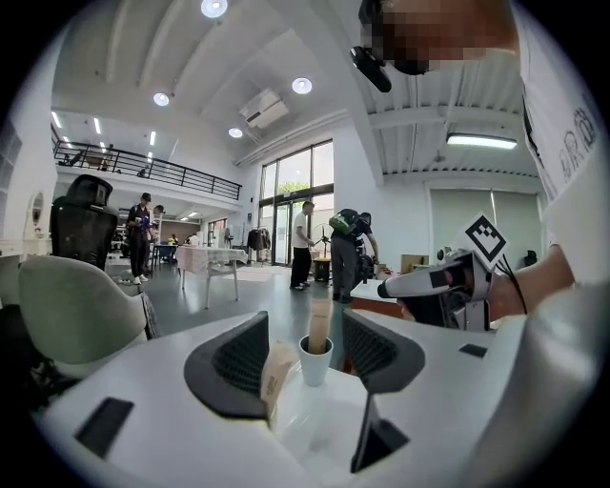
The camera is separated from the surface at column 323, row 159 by 4.37 meters.
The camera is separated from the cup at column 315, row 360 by 0.26 meters.
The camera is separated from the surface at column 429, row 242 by 2.56 meters.
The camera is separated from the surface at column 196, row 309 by 1.43 meters.
